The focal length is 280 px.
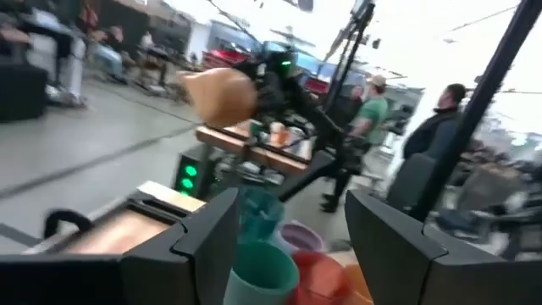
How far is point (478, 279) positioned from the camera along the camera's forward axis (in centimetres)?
4.7

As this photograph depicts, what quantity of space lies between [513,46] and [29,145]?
335.7cm

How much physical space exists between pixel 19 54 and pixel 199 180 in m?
2.72

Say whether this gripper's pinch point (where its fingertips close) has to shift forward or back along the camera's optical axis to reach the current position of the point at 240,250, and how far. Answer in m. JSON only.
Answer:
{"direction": "forward", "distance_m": 0.236}

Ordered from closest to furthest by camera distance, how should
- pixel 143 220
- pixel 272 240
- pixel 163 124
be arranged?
pixel 272 240, pixel 143 220, pixel 163 124

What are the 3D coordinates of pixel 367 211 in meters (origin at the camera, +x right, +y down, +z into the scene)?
(0.029, 0.018, 0.085)

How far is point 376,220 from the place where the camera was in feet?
0.26

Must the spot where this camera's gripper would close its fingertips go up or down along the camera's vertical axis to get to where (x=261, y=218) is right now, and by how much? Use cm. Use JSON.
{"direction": "down", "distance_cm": 6.5}

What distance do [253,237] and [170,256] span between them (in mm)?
327

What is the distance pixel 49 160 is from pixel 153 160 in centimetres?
92.7

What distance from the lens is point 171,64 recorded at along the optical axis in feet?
18.32

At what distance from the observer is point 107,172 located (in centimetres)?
251.5

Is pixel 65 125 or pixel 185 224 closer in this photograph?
pixel 185 224

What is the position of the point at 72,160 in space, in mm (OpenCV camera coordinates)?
(-1854, 53, 2512)

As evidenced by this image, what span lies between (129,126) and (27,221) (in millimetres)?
2267

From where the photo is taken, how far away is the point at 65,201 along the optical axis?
1974mm

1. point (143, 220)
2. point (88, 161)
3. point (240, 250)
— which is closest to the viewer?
point (240, 250)

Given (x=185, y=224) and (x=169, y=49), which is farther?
(x=169, y=49)

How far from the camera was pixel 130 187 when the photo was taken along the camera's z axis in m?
2.42

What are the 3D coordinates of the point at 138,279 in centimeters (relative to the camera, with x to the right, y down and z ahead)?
(-1.9, 1.7, 3.8)

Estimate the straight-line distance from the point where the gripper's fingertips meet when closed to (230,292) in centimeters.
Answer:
24.3

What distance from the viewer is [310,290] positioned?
341 mm

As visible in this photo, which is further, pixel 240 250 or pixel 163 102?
pixel 163 102

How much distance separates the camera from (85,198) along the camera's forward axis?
2.07 metres

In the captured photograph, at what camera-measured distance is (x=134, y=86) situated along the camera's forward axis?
5.68 meters

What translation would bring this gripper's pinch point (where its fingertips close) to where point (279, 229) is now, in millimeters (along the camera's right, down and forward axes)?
(0, 96, 315)

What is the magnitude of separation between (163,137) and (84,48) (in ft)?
5.16
